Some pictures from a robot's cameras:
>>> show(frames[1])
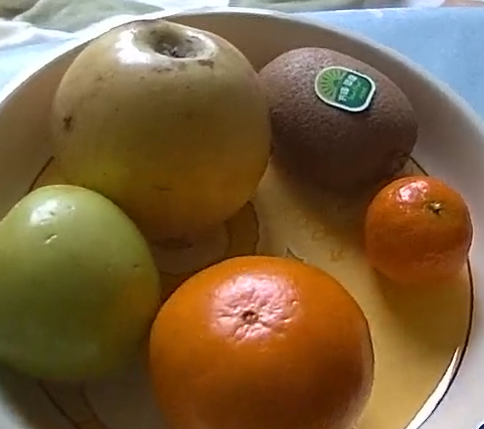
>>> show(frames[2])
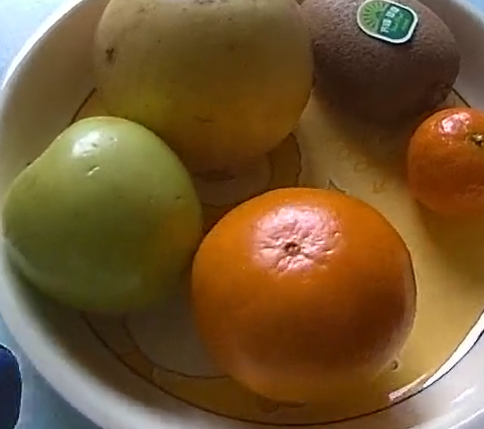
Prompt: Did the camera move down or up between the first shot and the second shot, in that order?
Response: down

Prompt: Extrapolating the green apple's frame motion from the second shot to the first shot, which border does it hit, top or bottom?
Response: bottom

